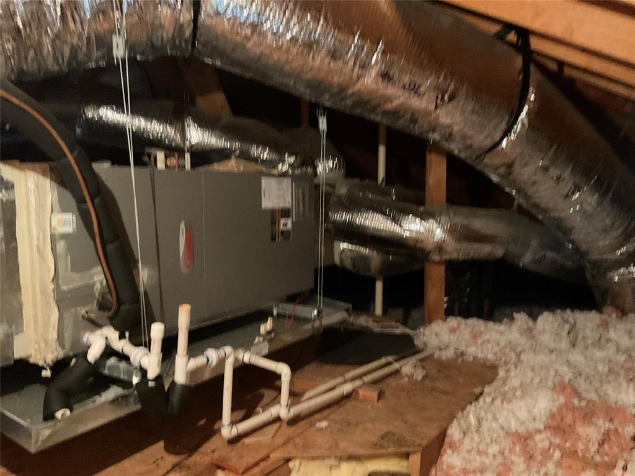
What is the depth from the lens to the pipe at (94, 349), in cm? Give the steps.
Edges: (93, 331), (93, 364)
Actual size parallel to the image plane ≈ 8.5 cm
Size in pixels = 364 - 331 = 33 px
Focal length ≈ 530 px
Distance from the camera = focal length · actual size / size in pixels = 530 · 8.5 / 33 = 136.5 cm
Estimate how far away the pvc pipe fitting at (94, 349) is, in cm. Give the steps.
Edges: (93, 331), (93, 364)
Actual size parallel to the image plane ≈ 8.6 cm
Size in pixels = 364 - 331 = 33 px
Distance from the camera = focal length · actual size / size in pixels = 530 · 8.6 / 33 = 138.1 cm
